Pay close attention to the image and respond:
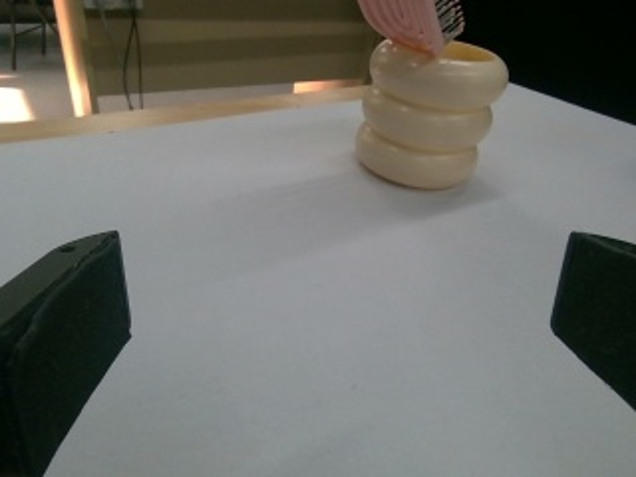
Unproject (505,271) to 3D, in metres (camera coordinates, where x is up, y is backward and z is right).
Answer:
(-0.021, -0.282, 0.120)

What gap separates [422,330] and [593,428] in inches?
3.24

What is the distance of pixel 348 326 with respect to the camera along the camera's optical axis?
224 mm

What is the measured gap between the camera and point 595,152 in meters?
0.476

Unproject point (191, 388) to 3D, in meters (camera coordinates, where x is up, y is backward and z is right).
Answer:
(-0.064, -0.181, -0.054)

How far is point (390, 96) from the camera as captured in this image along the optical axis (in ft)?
1.072

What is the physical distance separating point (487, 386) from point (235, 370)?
0.117 m

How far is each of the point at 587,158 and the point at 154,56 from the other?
137.4cm

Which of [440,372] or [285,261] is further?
[285,261]

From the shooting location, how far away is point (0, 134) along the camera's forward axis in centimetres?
38.4

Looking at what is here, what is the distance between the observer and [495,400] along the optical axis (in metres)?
0.199

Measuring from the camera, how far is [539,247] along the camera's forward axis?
31.1 centimetres

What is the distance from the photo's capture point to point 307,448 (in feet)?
0.551

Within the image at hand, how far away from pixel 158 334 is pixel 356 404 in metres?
0.098

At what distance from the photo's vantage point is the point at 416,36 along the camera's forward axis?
0.980 feet

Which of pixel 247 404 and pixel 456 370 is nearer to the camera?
pixel 247 404

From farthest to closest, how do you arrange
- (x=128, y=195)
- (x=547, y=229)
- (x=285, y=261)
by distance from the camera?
(x=547, y=229) > (x=128, y=195) > (x=285, y=261)

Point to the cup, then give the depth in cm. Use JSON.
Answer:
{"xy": [430, 120], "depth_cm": 31.8}
